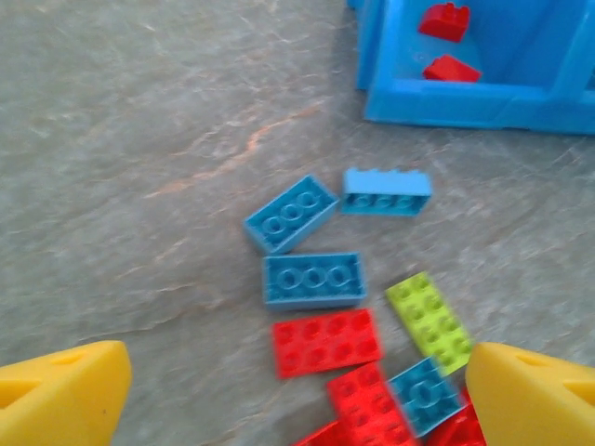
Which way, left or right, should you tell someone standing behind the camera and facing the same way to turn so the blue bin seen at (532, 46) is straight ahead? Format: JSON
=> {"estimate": "right"}
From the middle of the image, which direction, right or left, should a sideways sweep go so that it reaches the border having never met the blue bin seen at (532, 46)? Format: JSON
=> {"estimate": "left"}
